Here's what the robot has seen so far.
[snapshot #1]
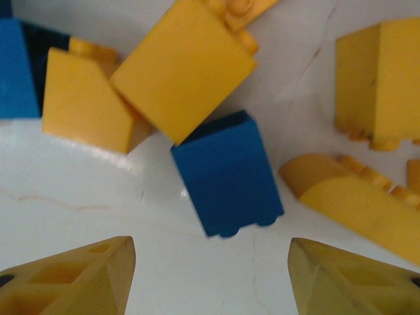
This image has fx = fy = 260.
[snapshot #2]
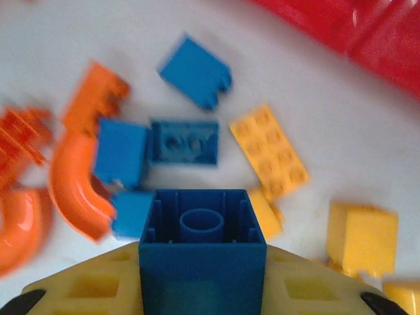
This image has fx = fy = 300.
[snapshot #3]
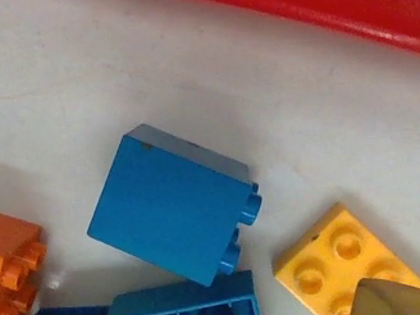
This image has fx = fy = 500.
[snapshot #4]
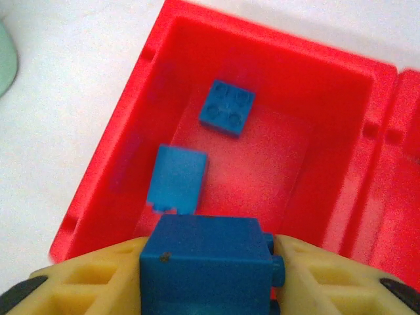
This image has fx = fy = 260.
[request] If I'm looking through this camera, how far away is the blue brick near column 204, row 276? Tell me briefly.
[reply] Roughly 7.2 cm.
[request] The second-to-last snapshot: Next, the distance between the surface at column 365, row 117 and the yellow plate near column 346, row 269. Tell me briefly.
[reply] roughly 4.8 cm
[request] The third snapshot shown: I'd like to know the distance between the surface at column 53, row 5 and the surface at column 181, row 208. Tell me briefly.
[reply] Around 8.2 cm, point to point.
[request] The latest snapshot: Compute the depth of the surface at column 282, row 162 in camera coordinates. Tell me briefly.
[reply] I'd say 19.0 cm.
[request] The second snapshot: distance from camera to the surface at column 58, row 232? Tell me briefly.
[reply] 22.9 cm, roughly.
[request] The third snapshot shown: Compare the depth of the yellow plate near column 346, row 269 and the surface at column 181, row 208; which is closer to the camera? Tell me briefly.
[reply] The closer one is the surface at column 181, row 208.
